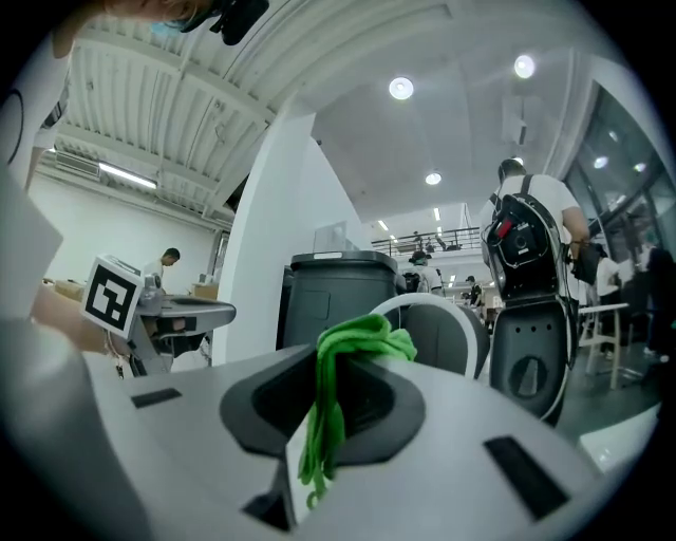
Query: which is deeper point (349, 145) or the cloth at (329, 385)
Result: point (349, 145)
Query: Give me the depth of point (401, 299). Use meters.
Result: roughly 0.219 m
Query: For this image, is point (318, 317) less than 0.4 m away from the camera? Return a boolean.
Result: false
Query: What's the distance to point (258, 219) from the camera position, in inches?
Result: roughly 26.3 in
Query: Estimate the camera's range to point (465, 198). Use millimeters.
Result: roughly 4385 mm
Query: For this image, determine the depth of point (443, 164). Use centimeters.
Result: roughly 360.7 cm
